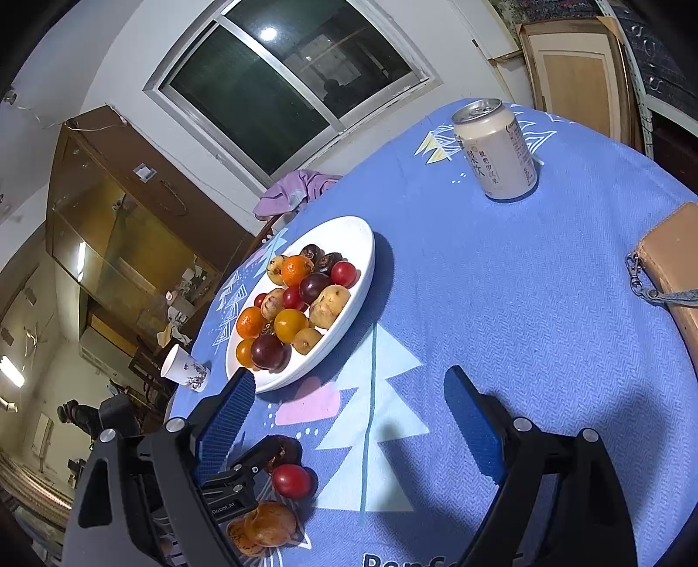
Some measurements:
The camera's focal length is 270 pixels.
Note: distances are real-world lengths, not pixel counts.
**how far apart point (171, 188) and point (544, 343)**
Around 62.6 in, point to point.

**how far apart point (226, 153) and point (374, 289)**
Around 58.5 in, point to point.

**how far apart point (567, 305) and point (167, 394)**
Around 92.9 in, point to point.

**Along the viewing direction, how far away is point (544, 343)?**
The depth is 5.2 in.

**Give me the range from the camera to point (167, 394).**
Somewhere near 66.0 in.

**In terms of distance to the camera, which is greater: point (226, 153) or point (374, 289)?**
That would be point (226, 153).

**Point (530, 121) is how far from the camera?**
Roughly 9.5 in from the viewpoint.

